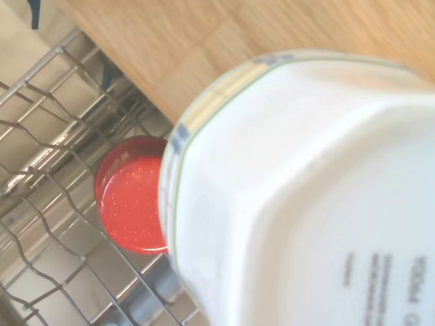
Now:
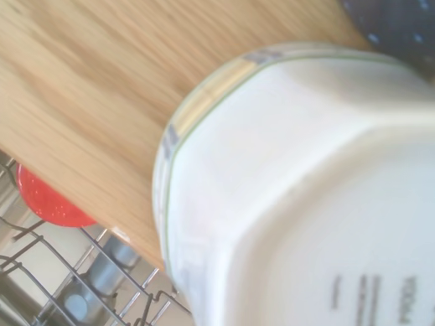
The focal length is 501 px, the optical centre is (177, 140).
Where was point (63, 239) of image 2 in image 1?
[108, 266]
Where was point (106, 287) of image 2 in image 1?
[143, 319]
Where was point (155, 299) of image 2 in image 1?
out of view
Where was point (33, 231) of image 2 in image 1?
[81, 255]
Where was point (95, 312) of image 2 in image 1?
out of view
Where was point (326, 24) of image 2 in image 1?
out of view
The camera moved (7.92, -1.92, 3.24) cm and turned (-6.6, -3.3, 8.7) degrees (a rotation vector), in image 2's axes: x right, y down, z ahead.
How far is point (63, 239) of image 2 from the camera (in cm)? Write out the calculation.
Match in image 1: (108, 266)
Lens distortion: small
Without the rotation = (108, 266) rotated by (6.6, 3.3, -8.7) degrees = (153, 212)
Shift in x = 153 − 63 = 90 px
Pixels from centre = 153 − 177 = -24 px
Depth = (focal length × move right − pixels from centre × move ahead) ÷ shift = (501 × 7.92 − (-24) × 3.24) ÷ 90 = (3967.92 − (-77.76)) ÷ 90 = 4045.68 ÷ 90 = 45.0 cm
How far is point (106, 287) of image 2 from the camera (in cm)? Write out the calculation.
Match in image 1: (143, 319)
Lens distortion: small
Without the rotation = (143, 319) rotated by (6.6, 3.3, -8.7) degrees = (195, 257)
Shift in x = 195 − 106 = 89 px
Pixels from centre = 195 − 177 = 18 px
Depth = (focal length × move right − pixels from centre × move ahead) ÷ shift = (501 × 7.92 − 18 × 3.24) ÷ 89 = (3967.92 − 58.32) ÷ 89 = 3909.6 ÷ 89 = 43.9 cm
